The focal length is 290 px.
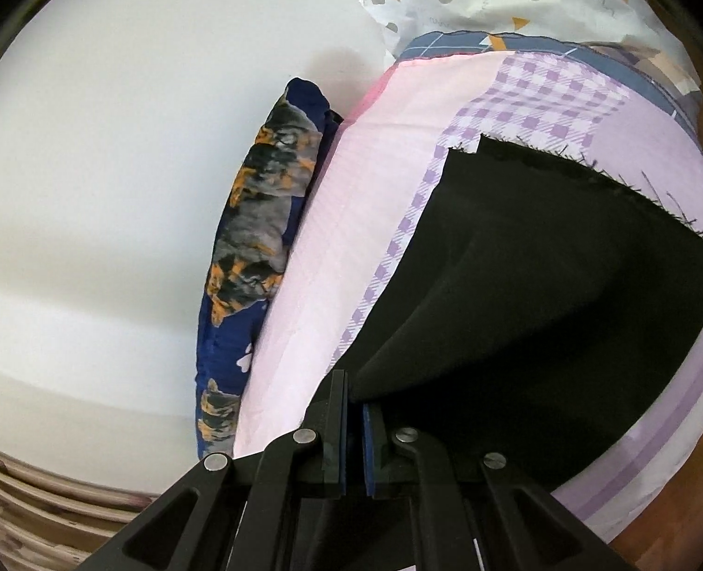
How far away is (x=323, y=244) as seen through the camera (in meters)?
0.392

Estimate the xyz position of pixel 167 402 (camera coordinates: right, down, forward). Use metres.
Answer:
(-0.557, 0.344, 0.680)

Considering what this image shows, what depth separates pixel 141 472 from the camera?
75.3 cm

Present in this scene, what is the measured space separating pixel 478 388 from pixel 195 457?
3.727 ft

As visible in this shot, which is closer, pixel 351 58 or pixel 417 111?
pixel 417 111

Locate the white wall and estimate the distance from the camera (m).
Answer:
(120,199), 0.424 m

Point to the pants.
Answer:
(539, 292)

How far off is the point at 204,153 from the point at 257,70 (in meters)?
0.195

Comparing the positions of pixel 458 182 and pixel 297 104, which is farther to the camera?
pixel 297 104

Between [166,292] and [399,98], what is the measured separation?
0.599m

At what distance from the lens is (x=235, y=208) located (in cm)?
43.6

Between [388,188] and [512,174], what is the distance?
152 millimetres

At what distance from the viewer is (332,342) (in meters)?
0.316

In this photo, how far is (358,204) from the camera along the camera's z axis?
1.103 feet

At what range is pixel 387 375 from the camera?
4.46 inches

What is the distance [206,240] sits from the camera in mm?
545

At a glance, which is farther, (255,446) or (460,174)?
(255,446)

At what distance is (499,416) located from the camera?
12.8 cm

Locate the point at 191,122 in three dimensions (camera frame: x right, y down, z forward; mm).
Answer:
(-304, -320, 423)
